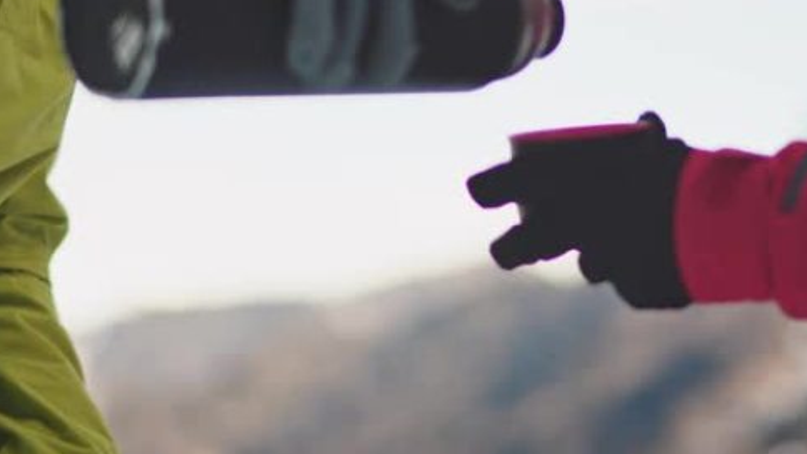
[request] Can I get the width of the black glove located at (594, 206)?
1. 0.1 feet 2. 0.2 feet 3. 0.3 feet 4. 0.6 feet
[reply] 3
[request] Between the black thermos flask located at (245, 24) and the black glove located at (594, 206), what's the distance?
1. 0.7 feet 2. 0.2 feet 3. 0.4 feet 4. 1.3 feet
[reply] 1
